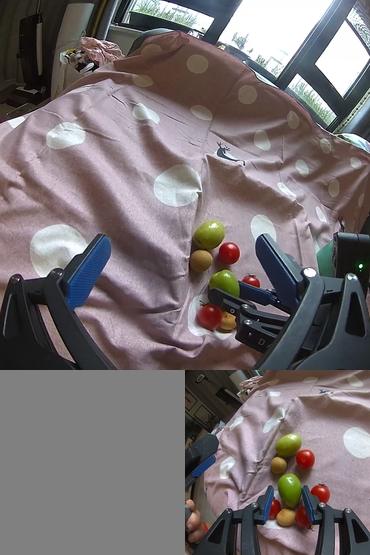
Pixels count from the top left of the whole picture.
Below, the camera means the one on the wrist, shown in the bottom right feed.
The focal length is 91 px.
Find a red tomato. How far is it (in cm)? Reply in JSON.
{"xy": [305, 459], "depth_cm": 12.9}
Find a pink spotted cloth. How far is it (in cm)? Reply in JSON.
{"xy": [339, 412], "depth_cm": 14.9}
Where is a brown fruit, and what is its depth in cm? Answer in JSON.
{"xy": [286, 516], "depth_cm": 10.5}
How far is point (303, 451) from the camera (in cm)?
13.3
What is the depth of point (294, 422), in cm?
17.6
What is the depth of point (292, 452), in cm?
14.3
